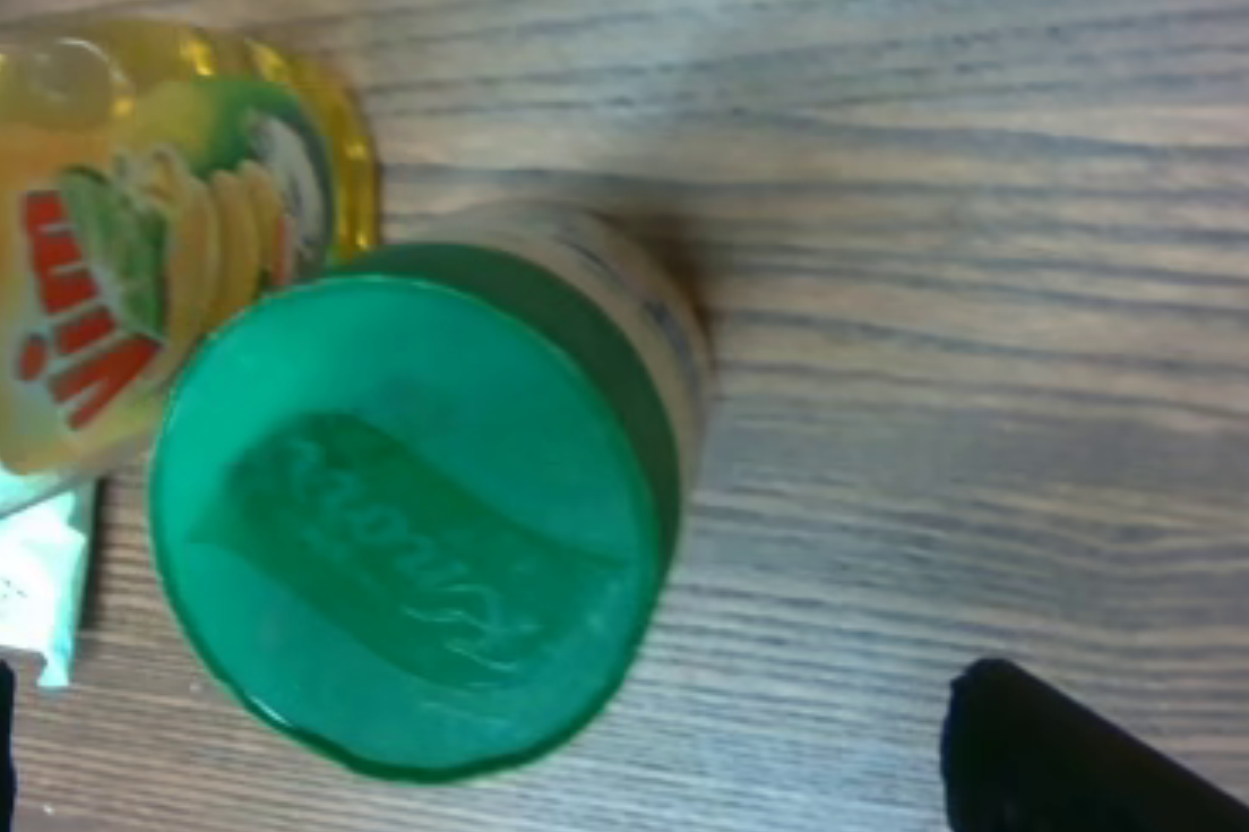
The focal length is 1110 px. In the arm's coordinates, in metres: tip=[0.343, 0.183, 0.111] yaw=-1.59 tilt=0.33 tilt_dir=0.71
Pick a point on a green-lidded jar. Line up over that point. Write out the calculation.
Green-lidded jar: at (436, 426)
Going straight down, the gripper lands at: (573, 550)
Gap right in the picture ≈ -0.017 m
Gap up in the picture ≈ 0.014 m
Picture right, in the arm's axes = (cos(yaw), sin(yaw)) = (cos(-1.59), sin(-1.59)) = (-0.019, -1.000)
Picture up, in the arm's axes = (-sin(yaw), cos(yaw)) = (1.000, -0.019)
Move = gap right × picture right + gap up × picture up = -0.017 × (-0.019, -1.000) + 0.014 × (1.000, -0.019) = (0.014, 0.017) m
Target = tip + move = (0.343, 0.183) + (0.014, 0.017) = (0.357, 0.200) m
Length of the move = √(0.014² + 0.017²) = 0.022 m
Lined up already (within 0.02 m)? 0.022 ≥ 0.02, so no
